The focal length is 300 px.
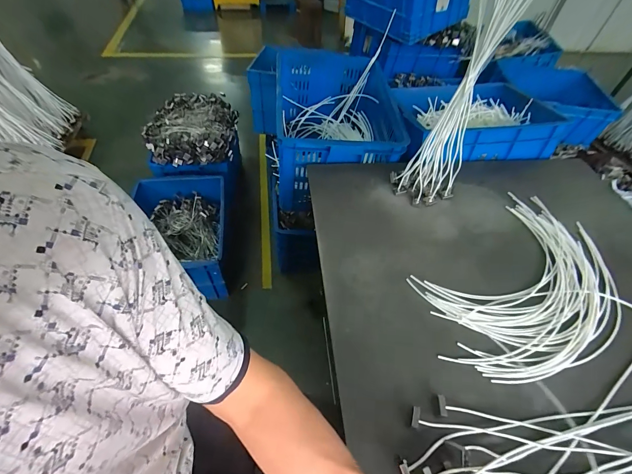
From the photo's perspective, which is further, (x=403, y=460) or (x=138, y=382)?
(x=403, y=460)

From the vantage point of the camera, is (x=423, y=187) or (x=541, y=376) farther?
(x=423, y=187)

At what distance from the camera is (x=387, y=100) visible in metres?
1.115

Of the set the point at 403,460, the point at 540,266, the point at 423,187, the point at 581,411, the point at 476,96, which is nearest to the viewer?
the point at 403,460

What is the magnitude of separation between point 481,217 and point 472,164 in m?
0.241

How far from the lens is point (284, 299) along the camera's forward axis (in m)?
1.552

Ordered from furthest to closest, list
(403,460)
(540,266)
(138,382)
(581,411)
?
(540,266), (581,411), (403,460), (138,382)

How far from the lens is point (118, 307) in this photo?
0.208 m

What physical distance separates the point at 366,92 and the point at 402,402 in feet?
3.632

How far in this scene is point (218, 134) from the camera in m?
1.512

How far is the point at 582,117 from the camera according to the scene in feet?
3.762

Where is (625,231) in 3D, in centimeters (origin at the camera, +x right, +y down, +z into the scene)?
(81.2, -1.6, 77.4)

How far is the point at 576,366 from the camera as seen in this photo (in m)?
0.571

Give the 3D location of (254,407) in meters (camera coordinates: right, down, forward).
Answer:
(-0.069, 0.190, 0.340)

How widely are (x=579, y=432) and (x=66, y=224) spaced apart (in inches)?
29.36

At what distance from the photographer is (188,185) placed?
1.513 m

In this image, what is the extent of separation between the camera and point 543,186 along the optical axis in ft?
2.865

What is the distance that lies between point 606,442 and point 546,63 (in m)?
1.388

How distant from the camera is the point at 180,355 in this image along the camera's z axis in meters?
0.257

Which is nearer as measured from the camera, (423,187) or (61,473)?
(61,473)

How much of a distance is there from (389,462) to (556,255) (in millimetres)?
602

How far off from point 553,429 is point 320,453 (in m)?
0.441

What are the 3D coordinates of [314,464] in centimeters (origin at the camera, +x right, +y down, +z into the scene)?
(-0.1, 24.4, 32.6)
